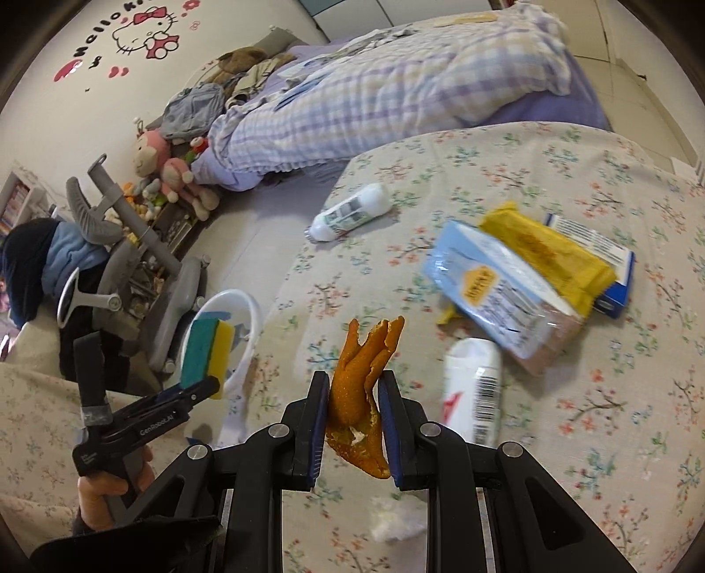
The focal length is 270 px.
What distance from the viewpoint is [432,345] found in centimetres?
21.3

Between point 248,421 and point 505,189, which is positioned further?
point 248,421

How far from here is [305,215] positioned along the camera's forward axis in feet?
3.232

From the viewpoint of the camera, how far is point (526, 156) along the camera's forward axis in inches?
9.29

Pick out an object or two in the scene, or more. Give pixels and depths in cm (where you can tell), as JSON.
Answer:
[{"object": "curled orange peel", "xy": [361, 388], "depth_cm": 11.3}, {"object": "blue-white box", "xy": [608, 260]}, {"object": "floral table", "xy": [573, 397], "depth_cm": 14.0}, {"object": "yellow wrapper", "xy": [551, 251], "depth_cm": 15.6}, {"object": "light blue packet", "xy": [498, 291], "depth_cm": 16.1}, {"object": "white tissue", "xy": [392, 520], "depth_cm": 15.9}]

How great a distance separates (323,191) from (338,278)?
844 millimetres

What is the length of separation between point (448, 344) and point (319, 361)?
0.400 ft

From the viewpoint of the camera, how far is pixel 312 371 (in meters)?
0.257

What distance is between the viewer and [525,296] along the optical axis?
14.5 centimetres

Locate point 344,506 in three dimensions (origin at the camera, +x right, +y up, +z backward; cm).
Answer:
(-0.9, -16.0, -18.1)

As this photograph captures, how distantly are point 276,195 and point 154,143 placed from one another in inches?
34.32

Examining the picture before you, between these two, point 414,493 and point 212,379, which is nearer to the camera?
point 414,493

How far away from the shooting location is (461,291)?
18.3 cm

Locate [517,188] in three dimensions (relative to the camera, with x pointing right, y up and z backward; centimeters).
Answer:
(17.3, 13.1, -23.2)

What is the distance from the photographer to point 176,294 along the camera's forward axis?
3.386 feet

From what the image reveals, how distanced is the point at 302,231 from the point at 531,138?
2.715 ft

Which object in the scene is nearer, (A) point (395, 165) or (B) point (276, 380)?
(B) point (276, 380)

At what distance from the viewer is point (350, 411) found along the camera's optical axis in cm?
10.4
